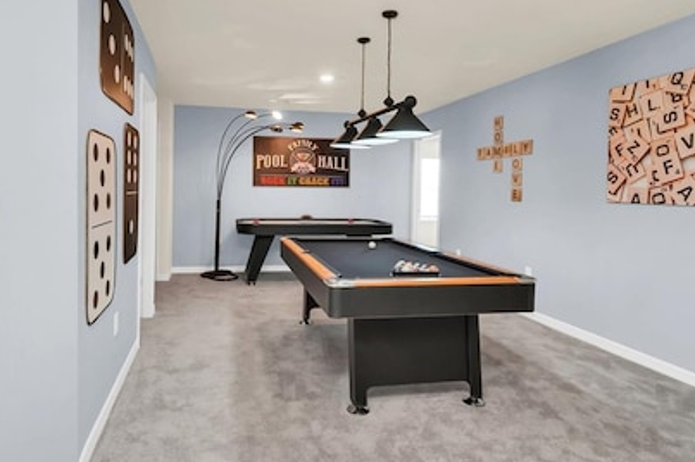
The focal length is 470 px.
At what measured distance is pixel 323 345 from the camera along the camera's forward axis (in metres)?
3.83

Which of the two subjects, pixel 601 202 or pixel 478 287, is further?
pixel 601 202

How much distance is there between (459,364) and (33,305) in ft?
7.58

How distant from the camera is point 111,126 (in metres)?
2.38

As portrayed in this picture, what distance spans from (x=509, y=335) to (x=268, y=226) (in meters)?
2.90

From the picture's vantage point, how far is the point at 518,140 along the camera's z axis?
5.01 metres

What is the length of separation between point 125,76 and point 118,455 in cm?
197

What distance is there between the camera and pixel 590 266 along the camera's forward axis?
13.7 ft

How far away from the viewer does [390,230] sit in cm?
603

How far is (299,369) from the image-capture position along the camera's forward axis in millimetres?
3313

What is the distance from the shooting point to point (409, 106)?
10.1 ft

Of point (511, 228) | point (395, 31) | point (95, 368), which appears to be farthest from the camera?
point (511, 228)

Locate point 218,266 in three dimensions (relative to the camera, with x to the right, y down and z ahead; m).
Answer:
(-1.81, 0.46, 6.49)

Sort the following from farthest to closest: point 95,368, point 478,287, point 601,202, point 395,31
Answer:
point 601,202 > point 395,31 > point 478,287 > point 95,368

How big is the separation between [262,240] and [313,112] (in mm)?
2208

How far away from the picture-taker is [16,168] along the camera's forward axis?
1.57 meters

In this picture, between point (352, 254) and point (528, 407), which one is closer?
point (528, 407)

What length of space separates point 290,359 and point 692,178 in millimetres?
2961

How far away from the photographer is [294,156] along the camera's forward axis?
271 inches

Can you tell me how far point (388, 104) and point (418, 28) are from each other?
1.98ft

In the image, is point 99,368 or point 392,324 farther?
point 392,324

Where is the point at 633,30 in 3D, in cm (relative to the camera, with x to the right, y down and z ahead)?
(206, -147, 350)

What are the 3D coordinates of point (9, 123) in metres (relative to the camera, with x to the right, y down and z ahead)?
(-1.18, -0.38, 1.53)
